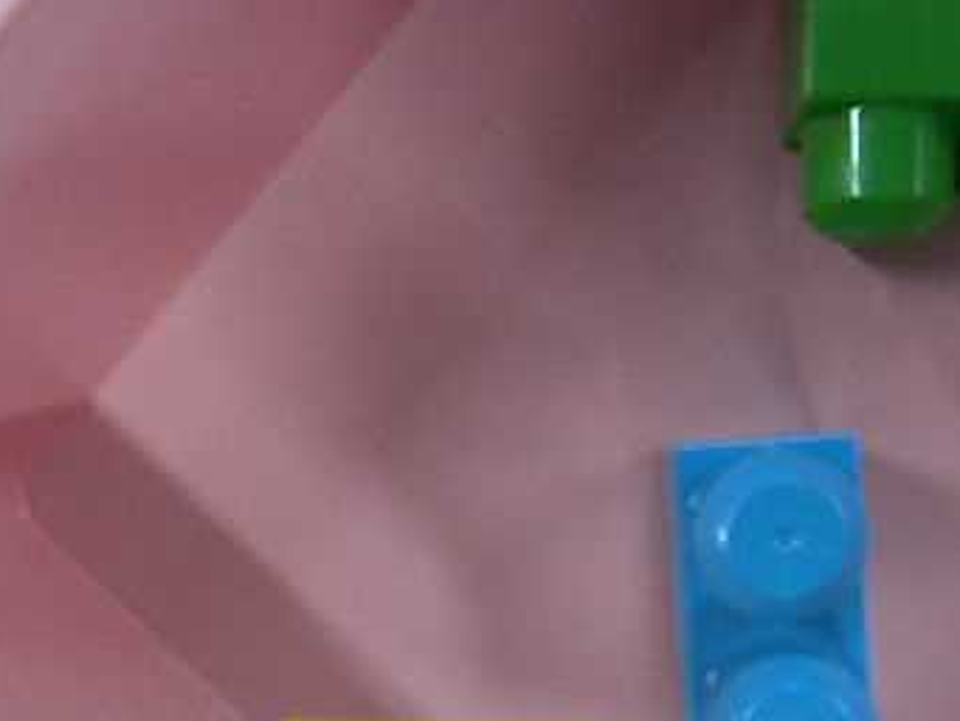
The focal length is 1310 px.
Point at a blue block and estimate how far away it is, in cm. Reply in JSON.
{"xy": [769, 519], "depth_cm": 20.0}
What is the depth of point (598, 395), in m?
0.260
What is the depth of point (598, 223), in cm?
25.9
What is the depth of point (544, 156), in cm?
26.0
